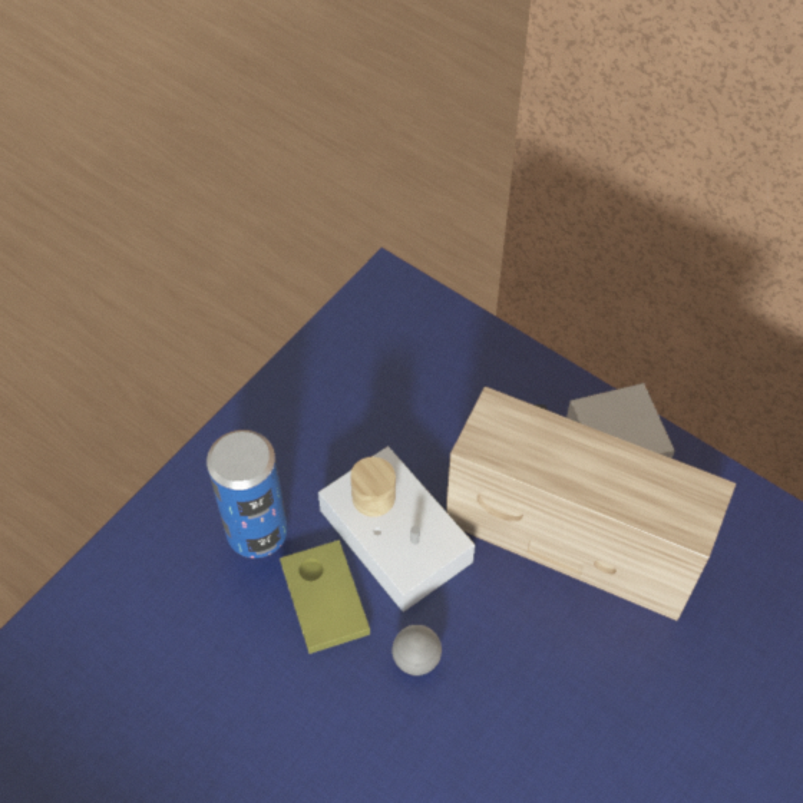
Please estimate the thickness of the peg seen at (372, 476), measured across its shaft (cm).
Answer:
3.8
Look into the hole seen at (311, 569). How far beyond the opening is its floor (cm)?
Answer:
0.6
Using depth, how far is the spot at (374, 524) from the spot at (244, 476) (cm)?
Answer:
14.0
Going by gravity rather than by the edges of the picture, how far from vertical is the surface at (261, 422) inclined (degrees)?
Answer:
90
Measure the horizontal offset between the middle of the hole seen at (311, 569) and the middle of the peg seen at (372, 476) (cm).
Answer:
7.8
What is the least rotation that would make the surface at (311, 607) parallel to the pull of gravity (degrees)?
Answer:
90
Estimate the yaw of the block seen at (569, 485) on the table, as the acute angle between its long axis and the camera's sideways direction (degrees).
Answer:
25
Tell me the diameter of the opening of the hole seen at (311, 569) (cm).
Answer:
2.1
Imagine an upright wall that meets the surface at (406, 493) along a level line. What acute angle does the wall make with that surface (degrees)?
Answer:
90
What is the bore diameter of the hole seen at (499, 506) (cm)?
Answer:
4.1
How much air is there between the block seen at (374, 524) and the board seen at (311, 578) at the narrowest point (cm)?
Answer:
0.7
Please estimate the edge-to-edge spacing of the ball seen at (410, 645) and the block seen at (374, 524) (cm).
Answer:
2.3
